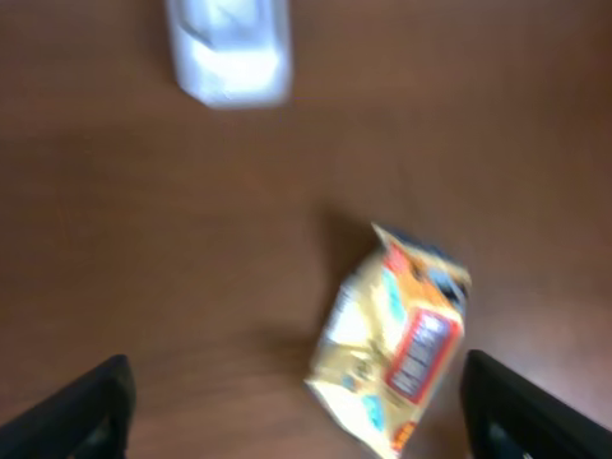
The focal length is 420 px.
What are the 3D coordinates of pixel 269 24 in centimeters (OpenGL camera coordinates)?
(-3.3, 18.5, -37.2)

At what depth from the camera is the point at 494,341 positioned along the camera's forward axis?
0.444 meters

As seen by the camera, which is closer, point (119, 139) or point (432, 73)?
point (119, 139)

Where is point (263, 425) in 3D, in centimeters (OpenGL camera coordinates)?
(-4.0, -18.2, -38.4)

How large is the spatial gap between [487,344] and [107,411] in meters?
0.437

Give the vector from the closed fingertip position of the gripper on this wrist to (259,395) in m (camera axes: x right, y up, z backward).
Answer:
(-0.042, -0.122, -0.292)

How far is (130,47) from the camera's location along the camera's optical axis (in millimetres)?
412

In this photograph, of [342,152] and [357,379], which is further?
[342,152]

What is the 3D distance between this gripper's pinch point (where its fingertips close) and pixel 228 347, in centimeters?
31.1

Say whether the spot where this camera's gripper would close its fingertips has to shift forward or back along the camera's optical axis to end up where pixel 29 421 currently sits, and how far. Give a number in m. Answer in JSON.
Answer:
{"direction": "back", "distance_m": 0.031}

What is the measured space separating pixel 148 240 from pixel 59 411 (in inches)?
13.37

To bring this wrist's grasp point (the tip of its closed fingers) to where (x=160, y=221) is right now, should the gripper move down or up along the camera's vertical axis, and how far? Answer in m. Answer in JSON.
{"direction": "up", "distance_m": 0.042}

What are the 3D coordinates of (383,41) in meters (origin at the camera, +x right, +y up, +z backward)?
(0.088, 0.215, -0.472)

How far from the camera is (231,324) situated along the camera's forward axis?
392 millimetres

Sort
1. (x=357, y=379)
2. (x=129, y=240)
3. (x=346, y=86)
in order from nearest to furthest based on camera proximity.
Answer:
1. (x=357, y=379)
2. (x=129, y=240)
3. (x=346, y=86)

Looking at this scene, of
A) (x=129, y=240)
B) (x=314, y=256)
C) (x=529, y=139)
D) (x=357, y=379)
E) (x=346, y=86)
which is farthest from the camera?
(x=529, y=139)

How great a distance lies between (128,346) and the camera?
1.215ft

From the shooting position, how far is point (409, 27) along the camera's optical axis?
482mm

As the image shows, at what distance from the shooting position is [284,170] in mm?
426

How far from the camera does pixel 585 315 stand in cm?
47.2

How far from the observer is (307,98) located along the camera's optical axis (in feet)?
1.453

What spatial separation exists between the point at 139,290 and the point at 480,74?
448 millimetres

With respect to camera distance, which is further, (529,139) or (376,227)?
(529,139)

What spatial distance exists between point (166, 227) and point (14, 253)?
13.2 cm

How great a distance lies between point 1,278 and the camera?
0.358 metres

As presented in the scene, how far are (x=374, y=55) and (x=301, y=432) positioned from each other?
40.5 cm

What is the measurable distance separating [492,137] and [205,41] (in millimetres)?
334
